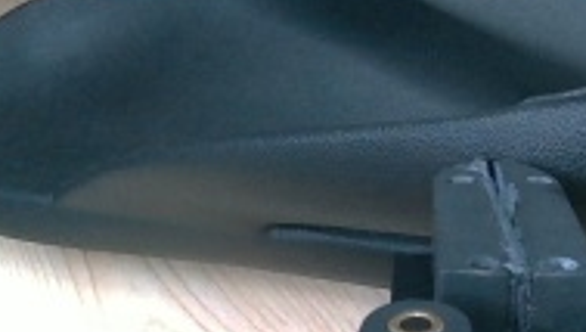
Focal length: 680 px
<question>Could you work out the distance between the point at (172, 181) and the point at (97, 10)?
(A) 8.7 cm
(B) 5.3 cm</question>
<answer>(A) 8.7 cm</answer>
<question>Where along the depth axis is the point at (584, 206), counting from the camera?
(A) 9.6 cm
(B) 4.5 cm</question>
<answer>(A) 9.6 cm</answer>
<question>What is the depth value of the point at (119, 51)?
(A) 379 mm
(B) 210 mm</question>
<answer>(B) 210 mm</answer>
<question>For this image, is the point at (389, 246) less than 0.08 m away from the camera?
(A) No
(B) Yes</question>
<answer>(A) No</answer>
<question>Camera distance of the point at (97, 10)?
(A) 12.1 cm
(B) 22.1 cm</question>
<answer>(B) 22.1 cm</answer>
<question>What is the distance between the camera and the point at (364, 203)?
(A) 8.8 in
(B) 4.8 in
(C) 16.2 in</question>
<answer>(B) 4.8 in</answer>
